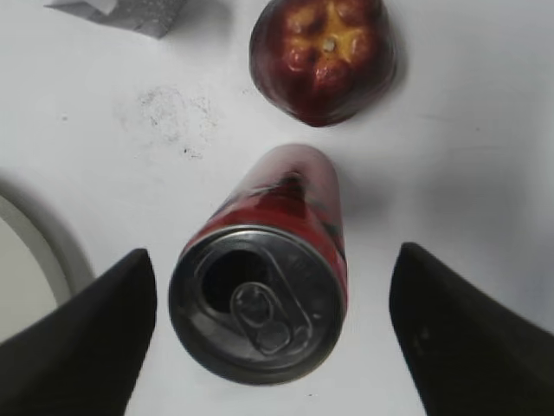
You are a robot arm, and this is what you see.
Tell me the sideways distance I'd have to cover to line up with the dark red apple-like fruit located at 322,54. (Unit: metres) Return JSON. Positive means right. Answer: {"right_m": 0.021}
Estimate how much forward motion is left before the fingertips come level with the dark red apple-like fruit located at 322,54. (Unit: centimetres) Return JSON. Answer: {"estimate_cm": 7.8}
